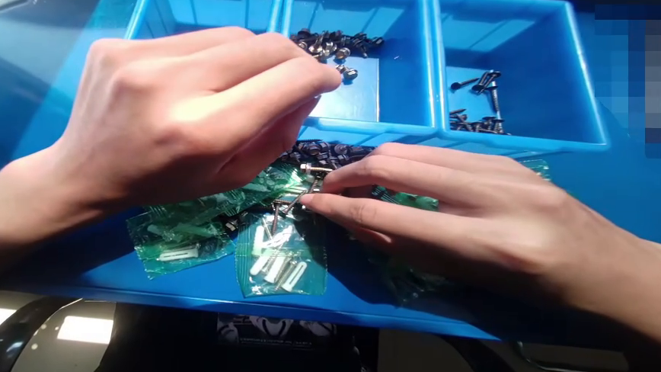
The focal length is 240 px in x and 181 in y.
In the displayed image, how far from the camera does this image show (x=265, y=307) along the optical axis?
0.529 feet

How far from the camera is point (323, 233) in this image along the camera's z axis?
182 mm

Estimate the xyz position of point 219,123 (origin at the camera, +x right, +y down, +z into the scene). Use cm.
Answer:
(-2.9, -2.2, 5.8)

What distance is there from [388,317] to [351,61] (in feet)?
0.83

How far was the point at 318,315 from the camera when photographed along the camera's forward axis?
0.17m

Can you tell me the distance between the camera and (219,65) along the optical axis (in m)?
0.06

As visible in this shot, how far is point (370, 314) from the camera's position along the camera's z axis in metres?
0.19

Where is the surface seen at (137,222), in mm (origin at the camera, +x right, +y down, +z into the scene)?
(-120, 34, 128)

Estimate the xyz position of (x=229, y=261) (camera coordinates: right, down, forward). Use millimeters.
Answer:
(-66, 68, 156)

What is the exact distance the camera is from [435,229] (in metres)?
0.12

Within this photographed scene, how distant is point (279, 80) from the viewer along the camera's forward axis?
0.07 meters

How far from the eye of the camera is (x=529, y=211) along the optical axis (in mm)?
115

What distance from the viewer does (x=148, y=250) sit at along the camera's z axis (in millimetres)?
134
